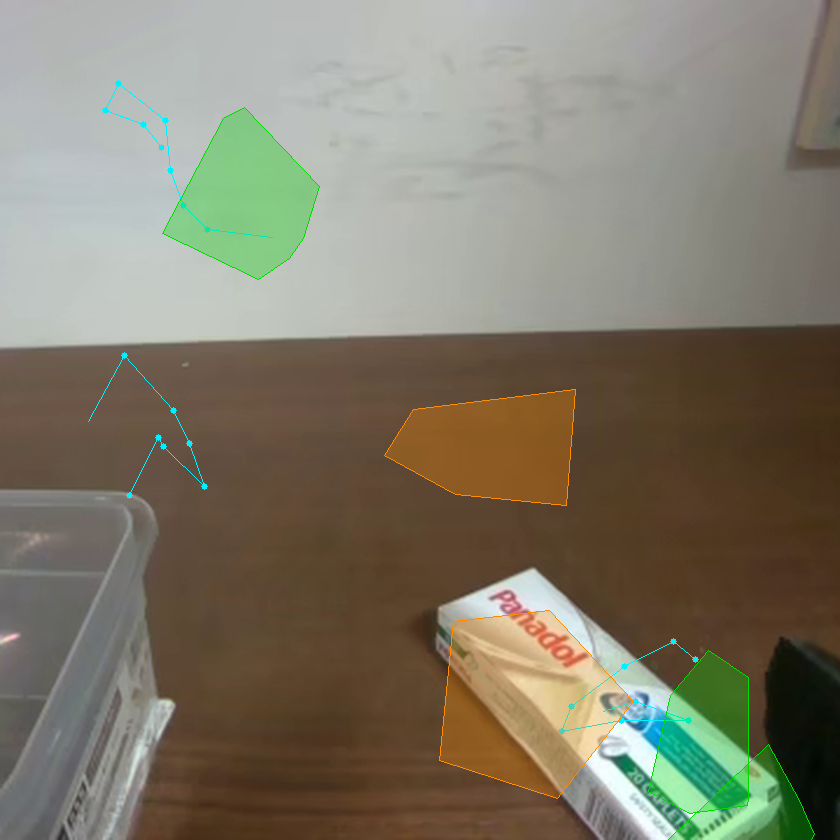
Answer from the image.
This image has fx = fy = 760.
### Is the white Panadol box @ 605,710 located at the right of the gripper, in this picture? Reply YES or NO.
YES.

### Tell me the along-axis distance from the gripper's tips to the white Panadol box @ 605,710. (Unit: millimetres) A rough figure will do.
122mm.

